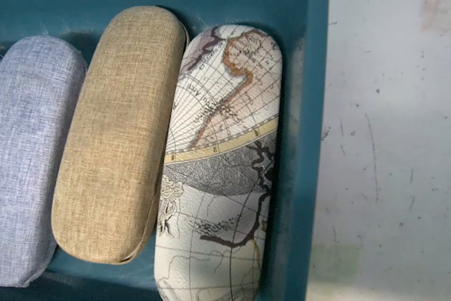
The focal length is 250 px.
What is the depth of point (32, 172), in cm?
15.6
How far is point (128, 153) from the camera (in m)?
0.14
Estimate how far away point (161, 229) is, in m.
0.13
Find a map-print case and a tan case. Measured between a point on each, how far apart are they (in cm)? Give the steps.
Map-print case: pixel (222, 171), depth ≈ 13.1 cm
Tan case: pixel (116, 129), depth ≈ 14.4 cm
Offset in the image plane ≈ 6.5 cm
Depth offset = 14.4 - 13.1 = 1.3 cm
Distance = sqrt(offset in the image plane^2 + depth offset^2) = sqrt(6.5^2 + 1.3^2) = 6.6 cm
